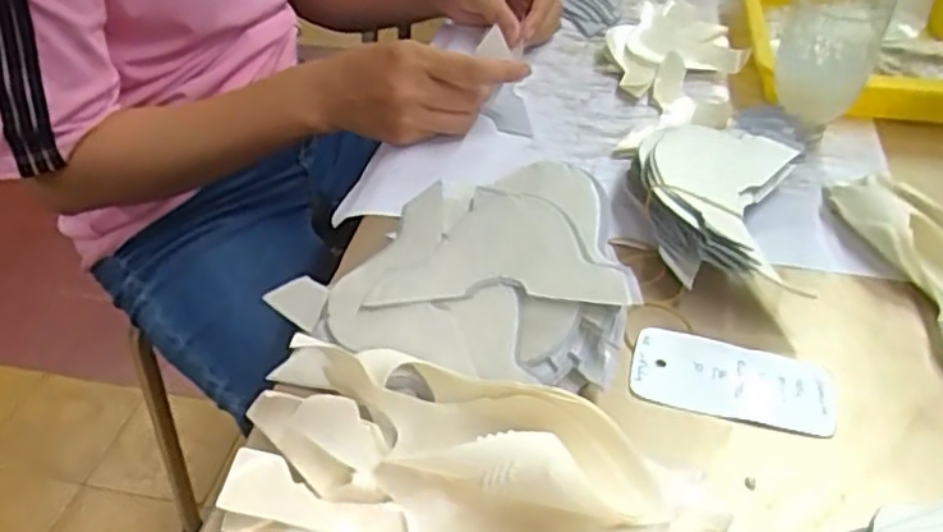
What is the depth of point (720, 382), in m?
0.414
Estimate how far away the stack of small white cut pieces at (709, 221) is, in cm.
49.5
